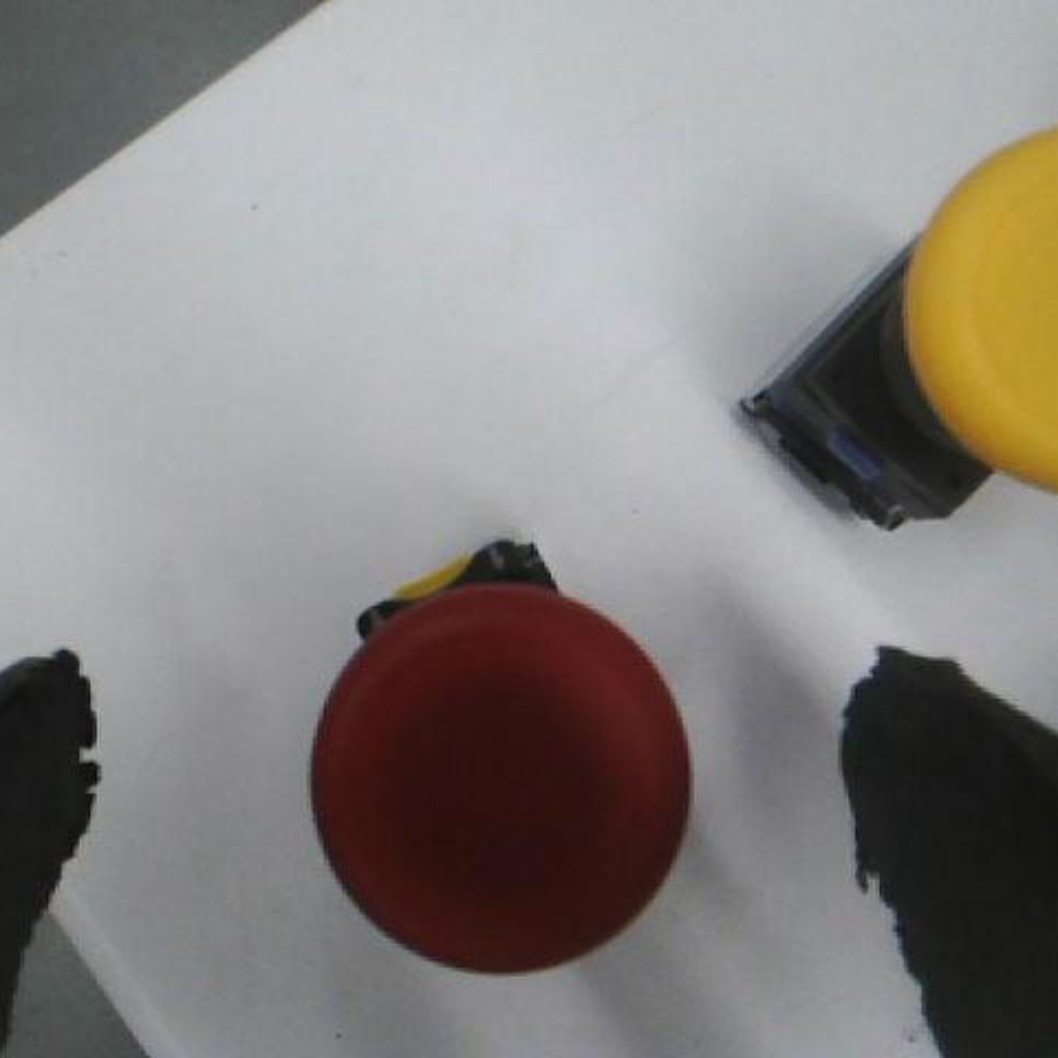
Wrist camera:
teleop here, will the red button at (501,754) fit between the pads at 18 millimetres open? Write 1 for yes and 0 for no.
0
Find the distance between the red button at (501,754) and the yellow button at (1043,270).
72 millimetres
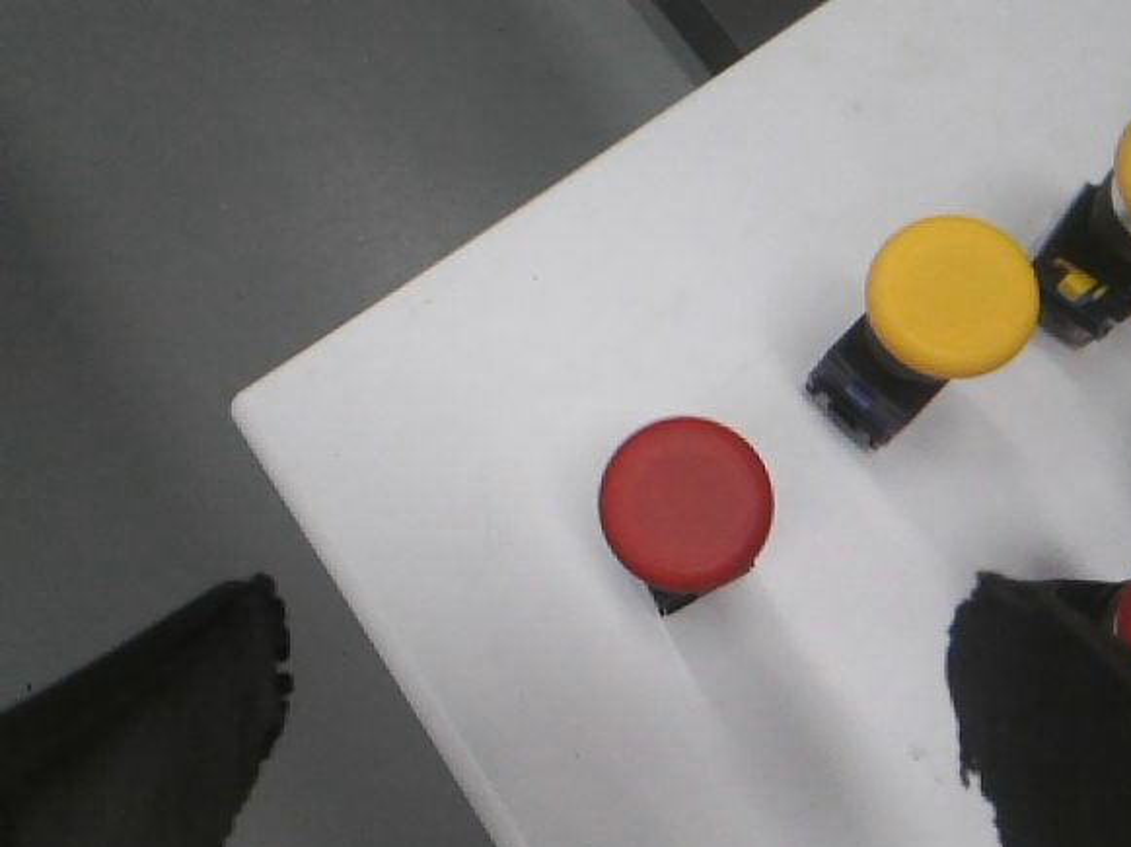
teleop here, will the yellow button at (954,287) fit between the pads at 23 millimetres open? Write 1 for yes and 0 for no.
0
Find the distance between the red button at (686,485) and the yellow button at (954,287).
76 millimetres
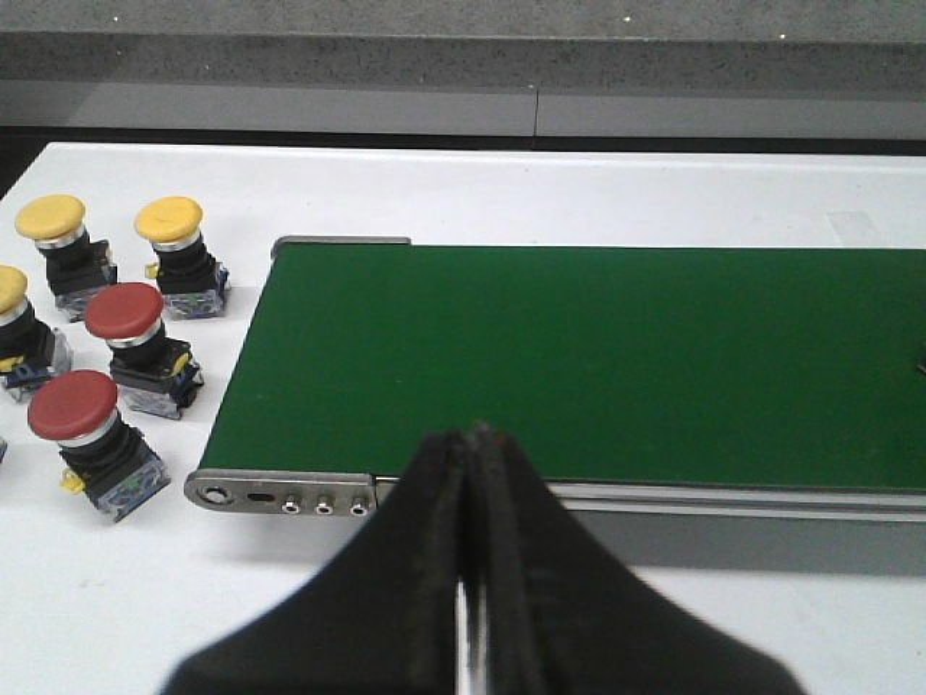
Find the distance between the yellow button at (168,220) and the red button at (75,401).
131 millimetres
